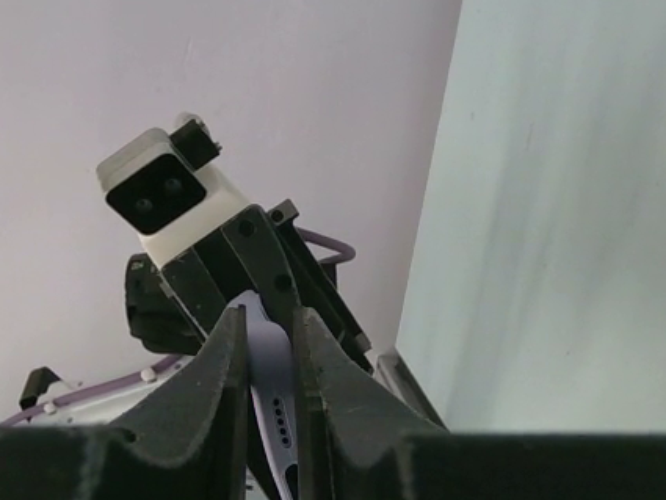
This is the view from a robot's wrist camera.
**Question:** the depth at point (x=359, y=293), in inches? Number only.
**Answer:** 36

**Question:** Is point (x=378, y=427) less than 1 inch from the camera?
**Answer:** no

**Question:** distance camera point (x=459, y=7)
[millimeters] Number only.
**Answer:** 828

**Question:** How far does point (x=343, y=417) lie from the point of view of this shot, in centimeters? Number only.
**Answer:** 8

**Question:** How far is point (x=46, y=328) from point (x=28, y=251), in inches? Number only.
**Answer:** 4

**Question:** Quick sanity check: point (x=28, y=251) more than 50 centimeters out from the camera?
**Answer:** yes

